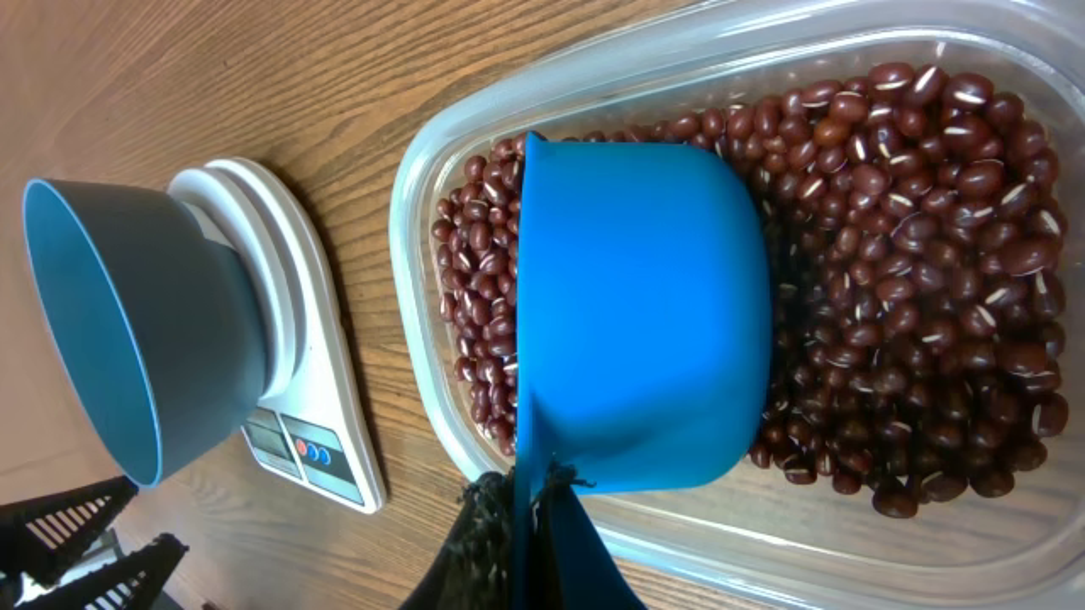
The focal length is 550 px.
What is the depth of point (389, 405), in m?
0.316
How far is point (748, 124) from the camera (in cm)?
11.7
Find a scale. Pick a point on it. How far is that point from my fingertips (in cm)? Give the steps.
Where the fingertips would meet: pixel (536, 504), depth ~ 9.5 cm
Scale: pixel (307, 434), depth ~ 34.5 cm
Forward = object depth - fingertip depth = 34.5 - 9.5 = 25.0 cm
Right of the fingertips ~ -14.5 cm
Down from the fingertips ~ 4.9 cm
Distance = sqrt(forward**2 + right**2 + down**2) = sqrt(25.0**2 + (-14.5)**2 + 4.9**2) = 29.3 cm
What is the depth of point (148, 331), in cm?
23.6
